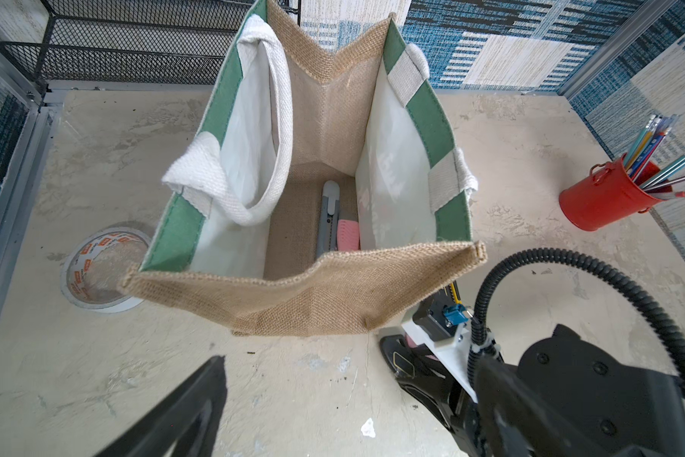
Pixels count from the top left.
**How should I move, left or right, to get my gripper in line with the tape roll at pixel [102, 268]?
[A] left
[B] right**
[A] left

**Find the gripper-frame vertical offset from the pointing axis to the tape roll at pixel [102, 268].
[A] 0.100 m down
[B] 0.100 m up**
[A] 0.100 m down

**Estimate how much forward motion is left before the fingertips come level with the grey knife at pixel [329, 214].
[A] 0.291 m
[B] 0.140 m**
[A] 0.291 m

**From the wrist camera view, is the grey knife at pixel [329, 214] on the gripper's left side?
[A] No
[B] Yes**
[B] Yes

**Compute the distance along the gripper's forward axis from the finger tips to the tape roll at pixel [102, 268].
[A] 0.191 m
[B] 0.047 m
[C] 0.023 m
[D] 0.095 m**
[A] 0.191 m

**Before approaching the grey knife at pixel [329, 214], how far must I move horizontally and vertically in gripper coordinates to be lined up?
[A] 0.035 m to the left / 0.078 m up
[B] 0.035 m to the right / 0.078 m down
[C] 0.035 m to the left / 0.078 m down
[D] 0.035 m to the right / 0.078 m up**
[C] 0.035 m to the left / 0.078 m down

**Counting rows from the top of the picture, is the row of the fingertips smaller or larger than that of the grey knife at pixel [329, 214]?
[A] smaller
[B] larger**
[B] larger

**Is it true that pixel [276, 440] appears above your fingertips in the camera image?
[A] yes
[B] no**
[B] no

